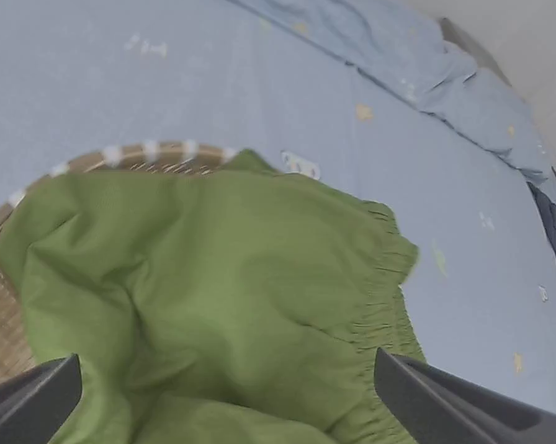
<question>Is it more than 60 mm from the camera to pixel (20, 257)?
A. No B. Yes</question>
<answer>B</answer>
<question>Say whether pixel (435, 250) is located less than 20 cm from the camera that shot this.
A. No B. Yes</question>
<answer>A</answer>
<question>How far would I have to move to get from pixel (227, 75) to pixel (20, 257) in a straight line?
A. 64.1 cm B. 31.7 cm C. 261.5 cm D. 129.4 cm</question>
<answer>B</answer>
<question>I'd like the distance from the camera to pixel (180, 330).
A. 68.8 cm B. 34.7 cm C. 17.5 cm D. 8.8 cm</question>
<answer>C</answer>
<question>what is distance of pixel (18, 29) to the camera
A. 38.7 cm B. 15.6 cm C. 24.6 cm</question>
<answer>C</answer>
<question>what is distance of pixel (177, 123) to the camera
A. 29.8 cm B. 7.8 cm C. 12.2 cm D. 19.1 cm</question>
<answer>A</answer>
